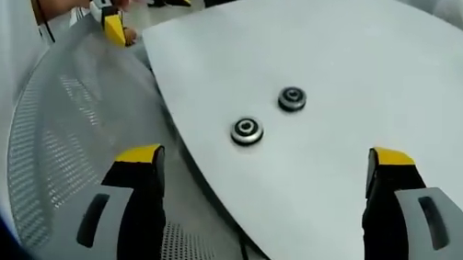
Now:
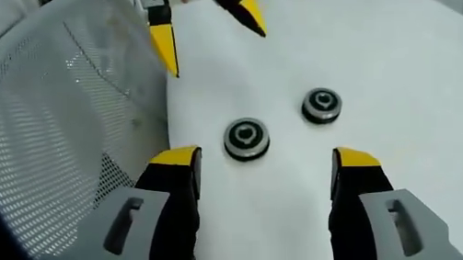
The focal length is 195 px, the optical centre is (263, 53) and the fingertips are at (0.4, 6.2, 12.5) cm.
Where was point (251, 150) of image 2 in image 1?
[251, 137]
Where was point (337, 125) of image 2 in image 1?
[305, 111]
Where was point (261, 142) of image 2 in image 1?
[258, 131]
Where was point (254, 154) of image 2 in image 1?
[254, 140]
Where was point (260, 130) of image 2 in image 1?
[255, 122]
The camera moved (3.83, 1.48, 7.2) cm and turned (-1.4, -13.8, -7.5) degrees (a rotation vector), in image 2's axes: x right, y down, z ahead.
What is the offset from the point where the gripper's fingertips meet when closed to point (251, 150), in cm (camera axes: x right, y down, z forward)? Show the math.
In image 1: (251, 137)
Lens distortion: small
Without the rotation = (251, 137) rotated by (1.4, 13.8, 7.5) degrees = (287, 133)
Parallax in x = 287 − 251 = 36 px
Pixels from centre = 287 − 263 = 24 px
Depth = (focal length × move right − pixels from centre × move ahead) ÷ parallax = (195 × 3.83 − 24 × 7.2) ÷ 36 = (746.85 − 172.8) ÷ 36 = 574.05 ÷ 36 = 15.9 cm
Right of the camera ≈ -1.1 cm
Down from the camera ≈ 8.8 cm
From the fingertips = (right, down, depth) − fingertips = (-1.1, 8.8, 15.9) − (0.4, 6.2, 12.5) = (-1.5, 2.6, 3.4) cm
Is that point where the fingertips would close? no
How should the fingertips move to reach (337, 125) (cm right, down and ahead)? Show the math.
In image 1: (305, 111)
Lens distortion: too large to triangulate
Depth ≈ 18.9 cm
Right of the camera ≈ 7.9 cm
Down from the camera ≈ 7.8 cm
From the fingertips = (right, down, depth) − fingertips = (7.9, 7.8, 18.9) − (0.4, 6.2, 12.5) = (7.5, 1.6, 6.4) cm
Is that point where the fingertips would close? no
